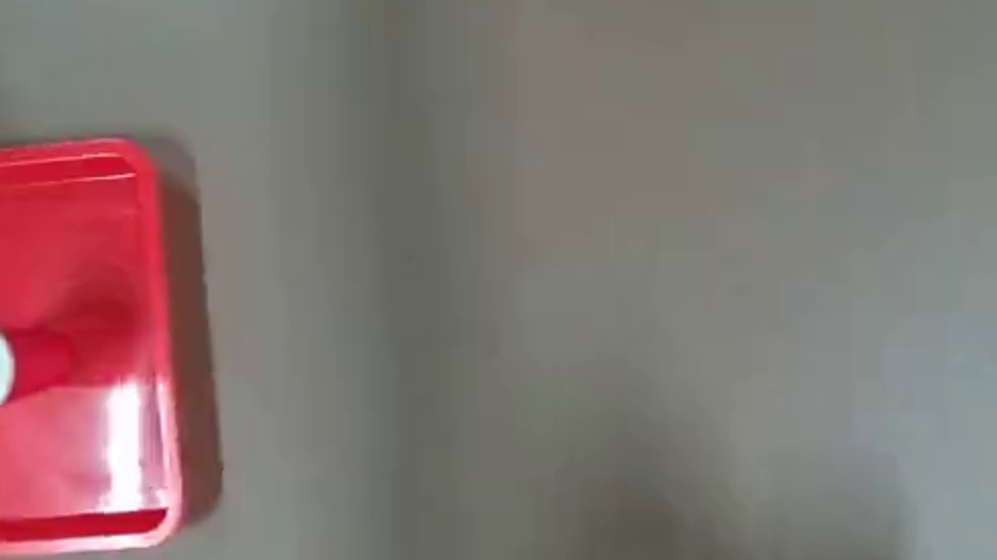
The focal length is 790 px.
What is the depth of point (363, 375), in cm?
65.5
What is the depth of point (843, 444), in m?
0.637
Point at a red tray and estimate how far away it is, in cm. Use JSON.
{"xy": [19, 241], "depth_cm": 66.5}
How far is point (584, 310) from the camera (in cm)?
64.5
